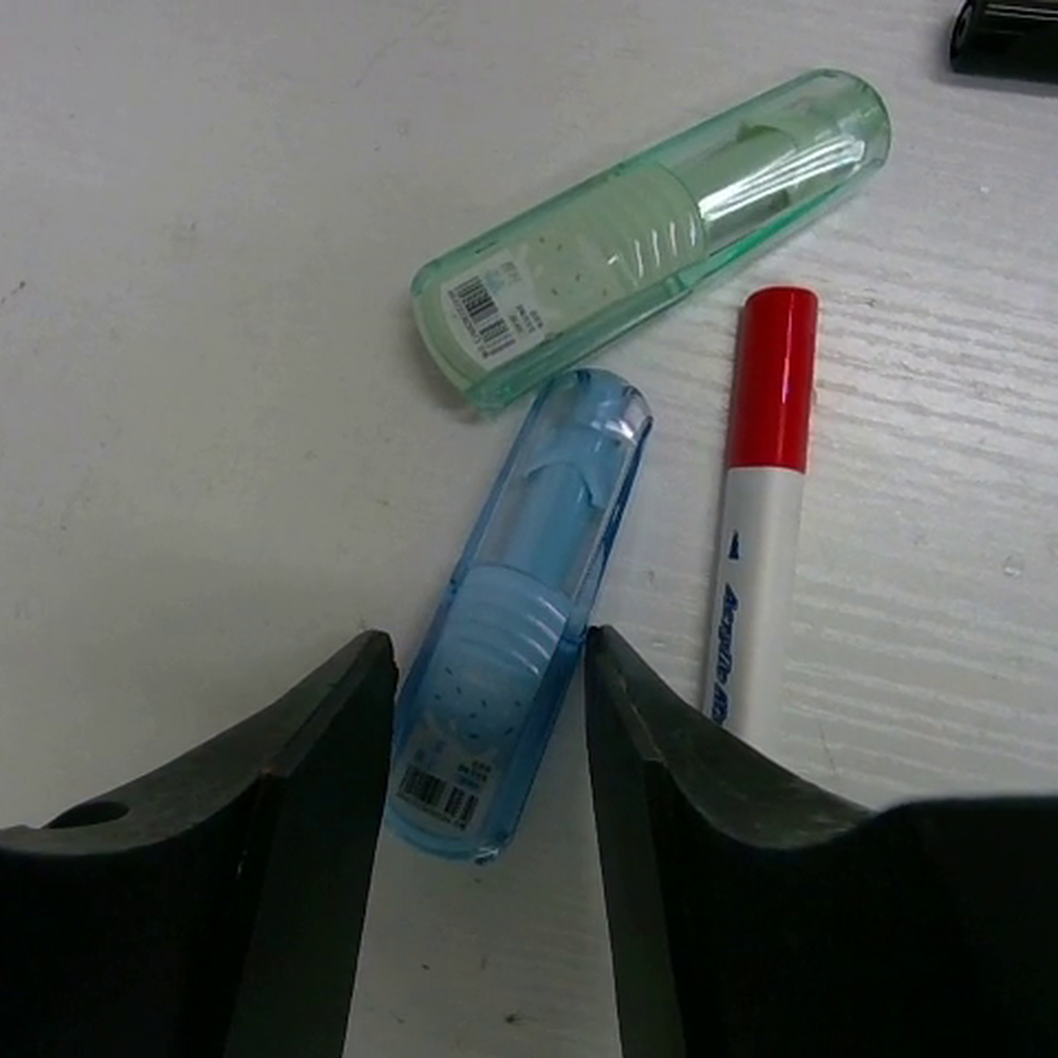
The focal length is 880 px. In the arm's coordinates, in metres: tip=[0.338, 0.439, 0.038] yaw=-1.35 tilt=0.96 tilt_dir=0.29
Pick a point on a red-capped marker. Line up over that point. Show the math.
Red-capped marker: pixel (768, 430)
Going straight down, the gripper lands at: (489, 647)
Error right in the image ≈ 0.048 m
Error up in the image ≈ 0.035 m
Image right, in the arm's axes = (cos(yaw), sin(yaw)) = (cos(-1.35), sin(-1.35)) = (0.219, -0.976)
Image up, in the arm's axes = (-sin(yaw), cos(yaw)) = (0.976, 0.219)
Move = error right × image right + error up × image up = 0.048 × (0.219, -0.976) + 0.035 × (0.976, 0.219) = (0.045, -0.039) m
Goal = tip + move = (0.338, 0.439) + (0.045, -0.039) = (0.383, 0.400) m
Length of the move = √(0.045² + (-0.039)²) = 0.060 m
Lined up to begin with (within 0.02 m)? 0.060 ≥ 0.02, so no
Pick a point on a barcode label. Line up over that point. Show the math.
Barcode label: pixel (499, 320)
Going straight down, the gripper lands at: (489, 647)
Error right in the image ≈ 0.002 m
Error up in the image ≈ 0.056 m
Image right, in the arm's axes = (cos(yaw), sin(yaw)) = (cos(-1.35), sin(-1.35)) = (0.219, -0.976)
Image up, in the arm's axes = (-sin(yaw), cos(yaw)) = (0.976, 0.219)
Move = error right × image right + error up × image up = 0.002 × (0.219, -0.976) + 0.056 × (0.976, 0.219) = (0.055, 0.010) m
Goal = tip + move = (0.338, 0.439) + (0.055, 0.010) = (0.393, 0.449) m
Length of the move = √(0.055² + 0.010²) = 0.056 m
Lined up to begin with (within 0.02 m)? 0.056 ≥ 0.02, so no
